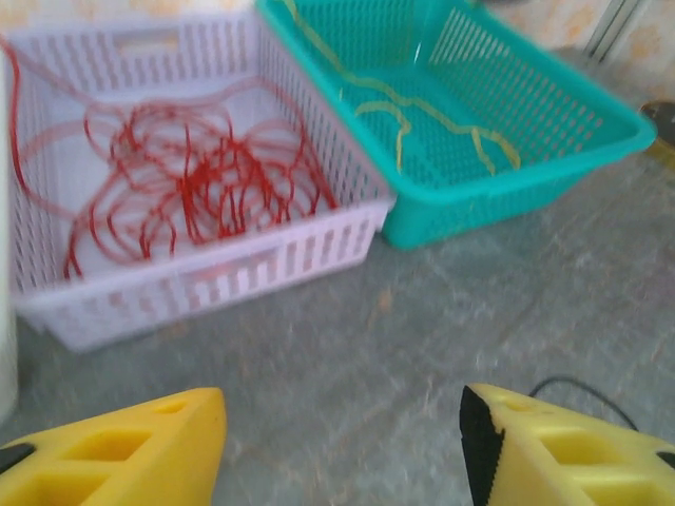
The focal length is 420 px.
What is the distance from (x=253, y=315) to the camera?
1.054 ft

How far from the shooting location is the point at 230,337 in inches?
12.12

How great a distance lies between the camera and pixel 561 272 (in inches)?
14.98

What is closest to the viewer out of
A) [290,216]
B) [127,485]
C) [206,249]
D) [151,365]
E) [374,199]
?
[127,485]

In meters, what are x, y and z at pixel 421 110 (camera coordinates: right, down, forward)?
(0.112, -0.182, 0.522)

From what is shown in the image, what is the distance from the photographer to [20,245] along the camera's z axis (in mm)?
251

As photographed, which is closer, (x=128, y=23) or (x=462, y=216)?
(x=462, y=216)

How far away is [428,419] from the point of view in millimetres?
285

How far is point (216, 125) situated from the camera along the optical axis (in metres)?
0.45

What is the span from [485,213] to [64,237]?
14.09 inches

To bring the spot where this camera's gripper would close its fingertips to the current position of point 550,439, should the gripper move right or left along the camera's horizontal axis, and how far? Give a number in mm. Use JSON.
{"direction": "right", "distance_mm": 36}

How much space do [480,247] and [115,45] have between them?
0.43 m

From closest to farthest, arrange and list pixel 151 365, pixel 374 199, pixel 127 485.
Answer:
pixel 127 485
pixel 151 365
pixel 374 199

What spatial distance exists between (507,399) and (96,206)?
1.248 feet

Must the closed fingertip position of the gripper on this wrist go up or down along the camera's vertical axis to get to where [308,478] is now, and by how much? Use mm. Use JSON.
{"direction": "down", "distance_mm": 104}

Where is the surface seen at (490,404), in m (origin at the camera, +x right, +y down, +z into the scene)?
(0.030, 0.029, 0.078)

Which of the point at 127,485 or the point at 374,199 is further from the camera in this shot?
the point at 374,199

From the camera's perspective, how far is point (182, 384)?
0.28 m

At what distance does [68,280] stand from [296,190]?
0.21 m

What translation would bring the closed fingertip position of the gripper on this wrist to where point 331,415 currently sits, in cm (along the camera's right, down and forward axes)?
(-0.2, 7.5, 18.7)

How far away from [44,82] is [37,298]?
0.31m

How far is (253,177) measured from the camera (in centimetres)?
40.6

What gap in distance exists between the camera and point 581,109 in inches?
15.63

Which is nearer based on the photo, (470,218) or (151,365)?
(151,365)

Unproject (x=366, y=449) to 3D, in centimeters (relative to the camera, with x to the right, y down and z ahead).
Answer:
(2.2, 12.8, 26.9)

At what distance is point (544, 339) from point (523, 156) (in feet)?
0.72

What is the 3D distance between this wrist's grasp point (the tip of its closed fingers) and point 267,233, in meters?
0.18
